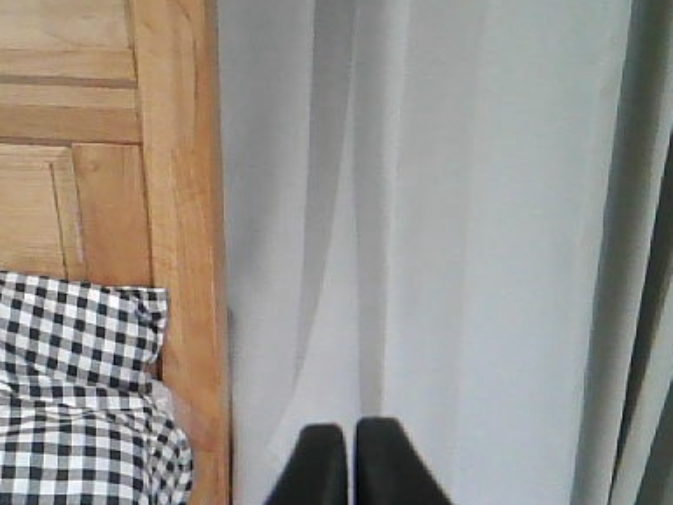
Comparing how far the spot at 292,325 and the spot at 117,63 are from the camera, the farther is the spot at 292,325.
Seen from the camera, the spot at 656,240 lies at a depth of 41.1 inches.
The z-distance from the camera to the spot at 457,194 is 35.7 inches.
